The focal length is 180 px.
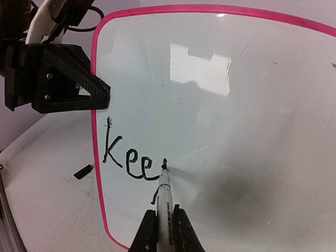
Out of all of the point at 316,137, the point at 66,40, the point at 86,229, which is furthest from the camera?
the point at 66,40

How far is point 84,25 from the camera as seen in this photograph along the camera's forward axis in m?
0.550

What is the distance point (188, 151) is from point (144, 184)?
5.7 centimetres

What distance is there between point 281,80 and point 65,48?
0.186 m

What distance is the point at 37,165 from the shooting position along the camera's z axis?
1.225 feet

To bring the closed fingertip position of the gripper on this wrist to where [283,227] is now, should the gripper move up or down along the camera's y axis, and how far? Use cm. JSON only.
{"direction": "down", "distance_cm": 3.4}

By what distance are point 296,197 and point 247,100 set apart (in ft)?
0.280

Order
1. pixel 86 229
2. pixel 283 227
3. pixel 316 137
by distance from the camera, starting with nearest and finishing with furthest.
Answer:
pixel 316 137 < pixel 283 227 < pixel 86 229

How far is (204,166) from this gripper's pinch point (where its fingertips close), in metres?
0.050

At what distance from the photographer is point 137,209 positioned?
173mm

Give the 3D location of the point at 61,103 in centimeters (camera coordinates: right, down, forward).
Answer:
(-9.5, -2.2, 15.0)

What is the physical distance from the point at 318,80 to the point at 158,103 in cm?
11.2

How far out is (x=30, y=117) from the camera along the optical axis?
506mm

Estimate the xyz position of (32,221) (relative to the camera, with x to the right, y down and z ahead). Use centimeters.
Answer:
(-26.9, 19.3, 26.7)

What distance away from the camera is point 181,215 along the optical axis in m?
0.088

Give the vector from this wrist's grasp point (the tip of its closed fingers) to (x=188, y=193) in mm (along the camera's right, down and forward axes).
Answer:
(18, 4, 48)

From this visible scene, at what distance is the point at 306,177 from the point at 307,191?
14mm

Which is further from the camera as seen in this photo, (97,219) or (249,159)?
(97,219)

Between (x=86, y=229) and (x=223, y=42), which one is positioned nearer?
(x=223, y=42)

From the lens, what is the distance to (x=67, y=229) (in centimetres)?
25.7

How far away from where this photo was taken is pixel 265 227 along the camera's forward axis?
0.121m

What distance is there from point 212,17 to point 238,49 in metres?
0.027

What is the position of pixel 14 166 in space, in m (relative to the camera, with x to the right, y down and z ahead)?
(-0.416, 0.111, 0.378)

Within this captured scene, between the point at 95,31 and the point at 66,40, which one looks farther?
the point at 66,40

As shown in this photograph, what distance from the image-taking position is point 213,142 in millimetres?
121

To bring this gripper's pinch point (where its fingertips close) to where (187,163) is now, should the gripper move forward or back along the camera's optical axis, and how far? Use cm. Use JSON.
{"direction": "forward", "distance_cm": 4.1}

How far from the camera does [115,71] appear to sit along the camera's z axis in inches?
5.43
